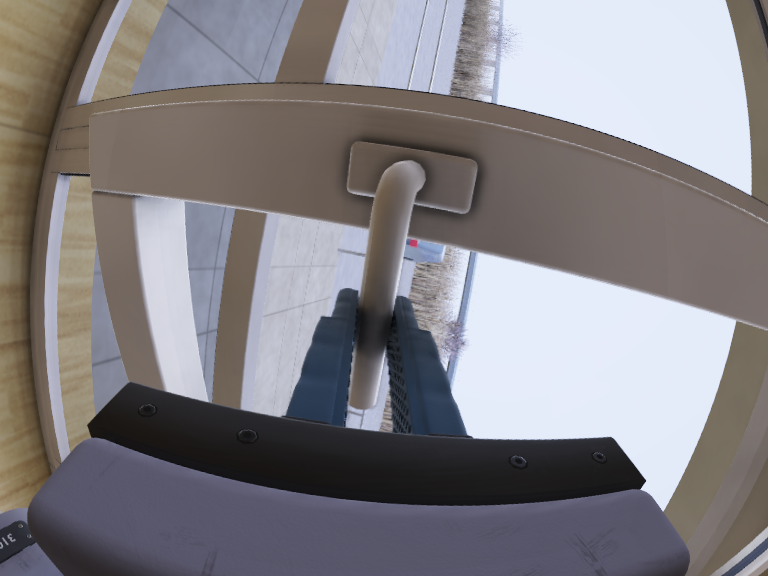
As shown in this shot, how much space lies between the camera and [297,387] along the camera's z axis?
0.104 m

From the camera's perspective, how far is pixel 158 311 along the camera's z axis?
311mm

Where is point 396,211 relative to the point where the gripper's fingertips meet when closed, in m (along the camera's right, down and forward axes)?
(0.012, -0.046, -0.056)

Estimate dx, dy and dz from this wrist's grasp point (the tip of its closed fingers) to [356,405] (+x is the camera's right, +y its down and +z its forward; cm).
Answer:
(-0.9, 5.3, -1.0)

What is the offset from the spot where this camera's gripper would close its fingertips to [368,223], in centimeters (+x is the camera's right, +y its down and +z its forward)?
(-0.3, -5.2, 0.4)

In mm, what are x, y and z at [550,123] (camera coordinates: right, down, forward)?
(289, -286, 538)

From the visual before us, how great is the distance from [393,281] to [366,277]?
0.013m

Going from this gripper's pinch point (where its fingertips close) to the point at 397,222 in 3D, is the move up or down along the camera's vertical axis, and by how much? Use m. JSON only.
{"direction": "up", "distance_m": 0.042}

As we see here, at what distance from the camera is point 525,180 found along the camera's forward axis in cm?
18.1

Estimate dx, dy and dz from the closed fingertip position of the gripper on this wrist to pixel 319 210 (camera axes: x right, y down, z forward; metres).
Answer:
(-0.033, -0.061, 0.008)

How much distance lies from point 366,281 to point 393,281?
1.3 cm

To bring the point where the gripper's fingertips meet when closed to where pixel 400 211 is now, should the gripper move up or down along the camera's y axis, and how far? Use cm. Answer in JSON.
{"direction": "up", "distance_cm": 4.6}

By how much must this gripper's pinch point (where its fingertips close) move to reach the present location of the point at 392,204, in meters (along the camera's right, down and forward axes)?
(0.010, -0.049, -0.057)

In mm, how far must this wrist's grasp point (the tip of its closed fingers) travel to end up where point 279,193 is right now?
95

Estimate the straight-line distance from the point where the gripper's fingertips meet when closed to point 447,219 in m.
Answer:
0.068

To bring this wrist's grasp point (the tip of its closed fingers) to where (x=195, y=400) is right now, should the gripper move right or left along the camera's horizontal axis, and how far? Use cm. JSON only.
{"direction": "left", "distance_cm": 3.6}

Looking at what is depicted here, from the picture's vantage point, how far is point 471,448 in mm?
74

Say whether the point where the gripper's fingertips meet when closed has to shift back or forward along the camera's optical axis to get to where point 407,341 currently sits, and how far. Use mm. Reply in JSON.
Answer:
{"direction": "back", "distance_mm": 59}

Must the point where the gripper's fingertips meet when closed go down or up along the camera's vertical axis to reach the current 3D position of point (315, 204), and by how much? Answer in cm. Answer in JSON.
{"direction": "up", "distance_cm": 6.5}

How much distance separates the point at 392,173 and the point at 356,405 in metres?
0.127
